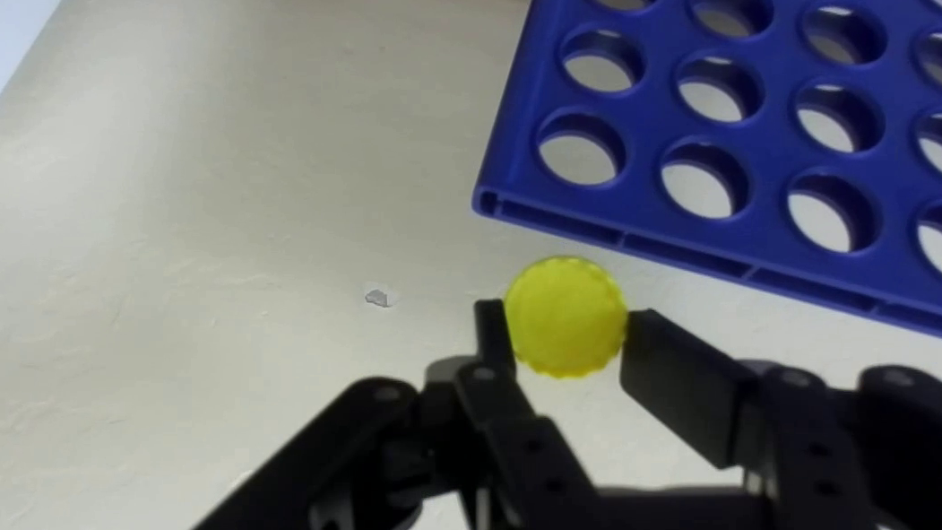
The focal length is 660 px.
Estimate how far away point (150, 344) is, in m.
0.337
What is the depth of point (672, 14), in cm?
20.6
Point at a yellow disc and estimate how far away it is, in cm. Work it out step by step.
Position in the image: (564, 315)
Opposite edges: (555, 257), (579, 376)
Apparent span = sqrt((579 - 555)^2 + (376 - 257)^2) = 121 px
Actual span: about 3.0 cm
Depth = focal length * actual span / apparent span = 660 * 3.0 / 121 = 16.4 cm
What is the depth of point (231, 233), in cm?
36.4
